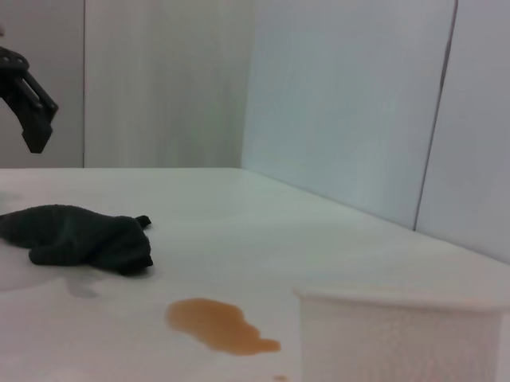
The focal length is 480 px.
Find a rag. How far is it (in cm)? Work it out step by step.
Location: (80, 235)
Opposite edges: (73, 266), (80, 207)
Size in the image = sqrt((80 - 73)**2 + (266 - 207)**2) = 59 px
Actual size ~ 4.7 cm
Distance from the camera = focal length * actual size / size in the image = 480 * 4.7 / 59 = 38.2 cm
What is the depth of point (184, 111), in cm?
129.8
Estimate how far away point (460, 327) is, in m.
0.337
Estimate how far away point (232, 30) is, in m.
1.134
